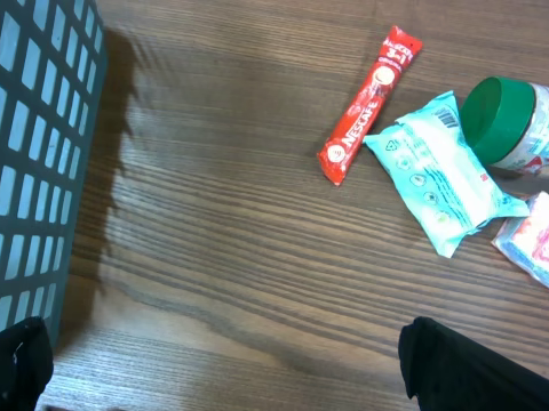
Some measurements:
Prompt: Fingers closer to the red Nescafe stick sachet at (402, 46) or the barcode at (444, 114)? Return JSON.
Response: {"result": "barcode"}

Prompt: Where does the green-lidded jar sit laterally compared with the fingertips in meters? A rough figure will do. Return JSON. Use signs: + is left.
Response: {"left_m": -0.22}

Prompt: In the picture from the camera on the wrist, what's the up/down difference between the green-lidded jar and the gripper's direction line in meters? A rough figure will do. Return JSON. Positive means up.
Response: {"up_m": 0.01}

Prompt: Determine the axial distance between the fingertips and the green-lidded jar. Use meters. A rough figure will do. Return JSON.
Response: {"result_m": 0.20}

